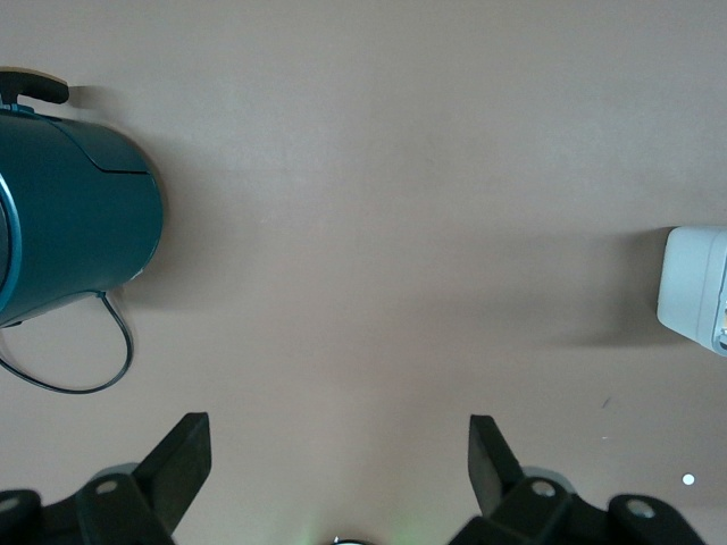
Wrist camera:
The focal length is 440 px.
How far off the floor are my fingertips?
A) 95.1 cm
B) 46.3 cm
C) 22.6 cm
B
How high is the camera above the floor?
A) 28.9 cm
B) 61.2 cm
B
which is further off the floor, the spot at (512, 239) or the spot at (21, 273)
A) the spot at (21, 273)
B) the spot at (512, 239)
A
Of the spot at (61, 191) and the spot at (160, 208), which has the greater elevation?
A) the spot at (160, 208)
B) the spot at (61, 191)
B
